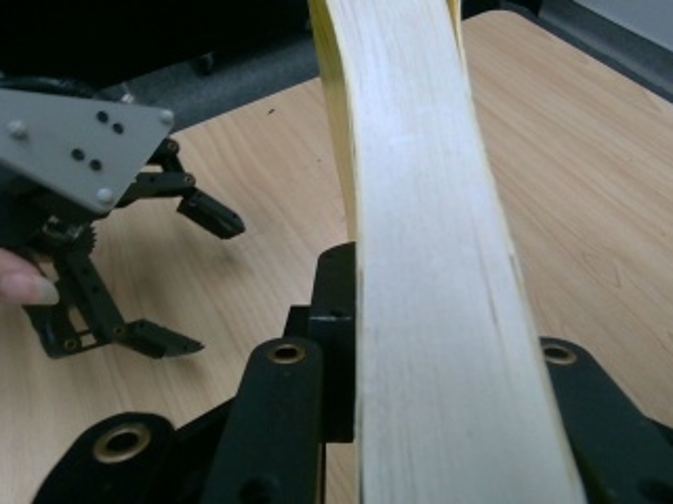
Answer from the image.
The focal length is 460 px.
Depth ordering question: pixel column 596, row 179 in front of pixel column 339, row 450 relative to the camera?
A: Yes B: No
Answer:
B: No
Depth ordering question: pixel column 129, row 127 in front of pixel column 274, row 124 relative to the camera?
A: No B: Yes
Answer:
B: Yes
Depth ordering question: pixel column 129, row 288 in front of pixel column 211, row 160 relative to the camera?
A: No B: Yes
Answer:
B: Yes
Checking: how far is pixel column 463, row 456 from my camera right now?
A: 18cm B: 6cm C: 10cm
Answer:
B: 6cm
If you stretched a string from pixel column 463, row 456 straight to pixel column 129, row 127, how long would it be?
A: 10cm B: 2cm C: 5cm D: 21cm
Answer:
D: 21cm
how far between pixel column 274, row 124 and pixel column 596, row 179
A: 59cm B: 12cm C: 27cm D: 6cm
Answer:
C: 27cm
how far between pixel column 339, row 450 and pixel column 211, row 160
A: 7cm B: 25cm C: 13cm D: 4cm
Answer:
B: 25cm
